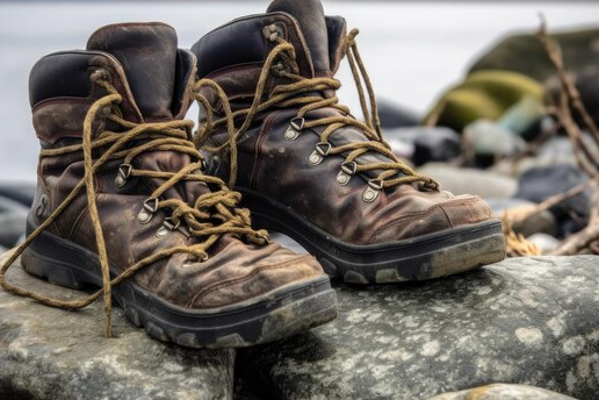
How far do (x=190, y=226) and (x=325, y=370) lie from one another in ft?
1.68

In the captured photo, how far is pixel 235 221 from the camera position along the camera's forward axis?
2.44 meters

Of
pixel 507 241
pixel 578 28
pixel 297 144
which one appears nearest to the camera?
pixel 297 144

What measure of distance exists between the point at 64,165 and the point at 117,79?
0.32 metres

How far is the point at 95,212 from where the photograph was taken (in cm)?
241

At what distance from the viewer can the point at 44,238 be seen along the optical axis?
2.70 metres

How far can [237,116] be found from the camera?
2852 mm

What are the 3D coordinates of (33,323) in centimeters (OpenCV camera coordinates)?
(-69, 32, 244)

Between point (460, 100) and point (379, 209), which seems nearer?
point (379, 209)

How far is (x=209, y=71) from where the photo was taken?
9.34ft

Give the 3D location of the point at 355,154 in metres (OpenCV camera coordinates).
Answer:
(0.16, -0.13, 2.71)

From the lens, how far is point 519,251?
145 inches

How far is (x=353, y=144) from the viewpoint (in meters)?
2.73

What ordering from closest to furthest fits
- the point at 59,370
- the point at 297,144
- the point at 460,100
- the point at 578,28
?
the point at 59,370 < the point at 297,144 < the point at 460,100 < the point at 578,28

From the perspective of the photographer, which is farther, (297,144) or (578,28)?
(578,28)

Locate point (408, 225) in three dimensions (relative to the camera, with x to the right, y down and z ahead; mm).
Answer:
(293, 67, 2527)

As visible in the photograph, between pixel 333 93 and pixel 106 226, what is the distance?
33.1 inches

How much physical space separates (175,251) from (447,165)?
19.2ft

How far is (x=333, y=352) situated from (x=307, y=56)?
2.90 feet

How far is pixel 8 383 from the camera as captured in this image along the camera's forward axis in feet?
7.35

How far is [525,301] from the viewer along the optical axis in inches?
100

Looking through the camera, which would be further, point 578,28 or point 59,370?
point 578,28

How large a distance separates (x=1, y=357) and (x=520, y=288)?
1.38m
